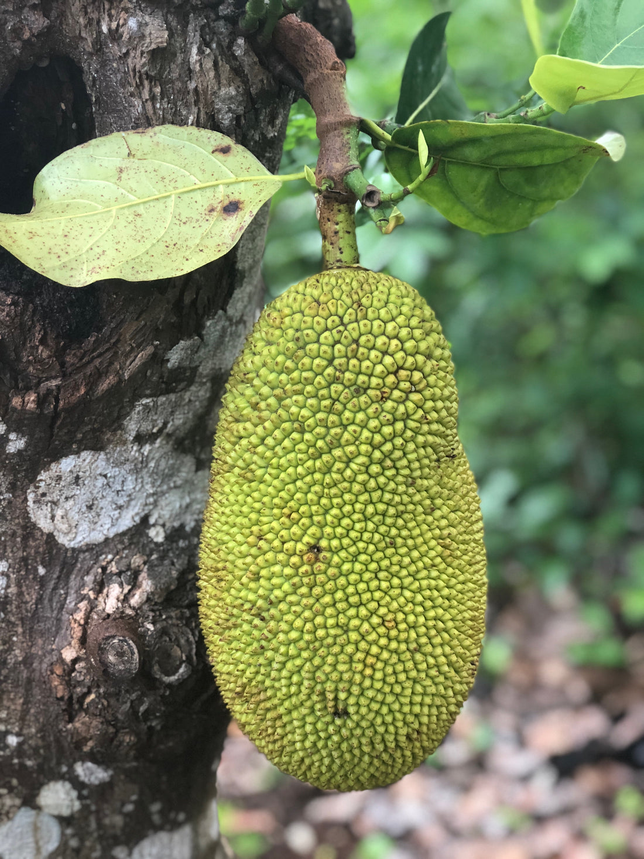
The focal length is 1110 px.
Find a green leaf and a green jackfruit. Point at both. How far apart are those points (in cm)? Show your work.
Green leaf: at (493, 170), depth ~ 70.4 cm
Green jackfruit: at (342, 533), depth ~ 65.4 cm
Offset in the image plane ~ 24.6 cm
Depth offset = 70.4 - 65.4 = 5.0 cm
Total distance = sqrt(offset in the image plane**2 + depth offset**2) = sqrt(24.6**2 + 5.0**2) = 25.1 cm
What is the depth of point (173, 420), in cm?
76.3
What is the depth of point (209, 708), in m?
0.774
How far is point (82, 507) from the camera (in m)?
0.742
